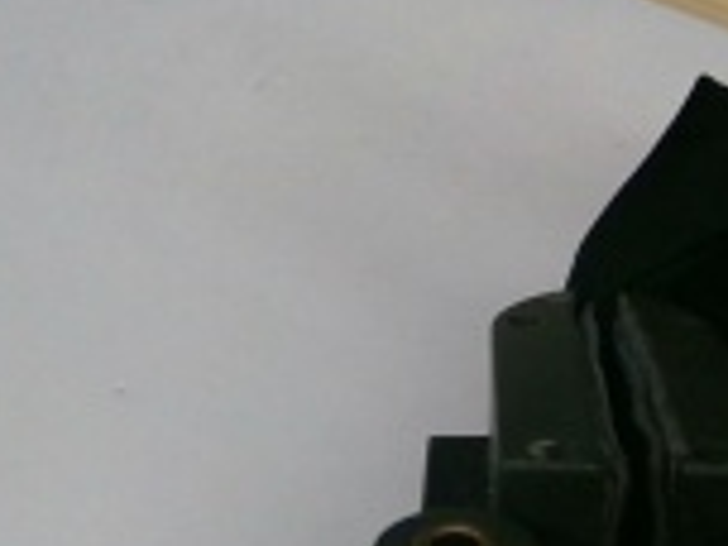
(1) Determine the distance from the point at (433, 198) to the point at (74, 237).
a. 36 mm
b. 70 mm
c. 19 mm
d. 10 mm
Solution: b. 70 mm
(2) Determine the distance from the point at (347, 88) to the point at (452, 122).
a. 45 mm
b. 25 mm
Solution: b. 25 mm
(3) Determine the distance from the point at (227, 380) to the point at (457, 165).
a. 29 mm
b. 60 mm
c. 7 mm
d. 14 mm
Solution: b. 60 mm
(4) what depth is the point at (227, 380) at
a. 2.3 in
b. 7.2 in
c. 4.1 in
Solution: b. 7.2 in
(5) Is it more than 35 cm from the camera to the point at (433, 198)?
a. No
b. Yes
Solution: a. No
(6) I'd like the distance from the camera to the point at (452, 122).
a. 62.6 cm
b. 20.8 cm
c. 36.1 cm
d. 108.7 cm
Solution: b. 20.8 cm
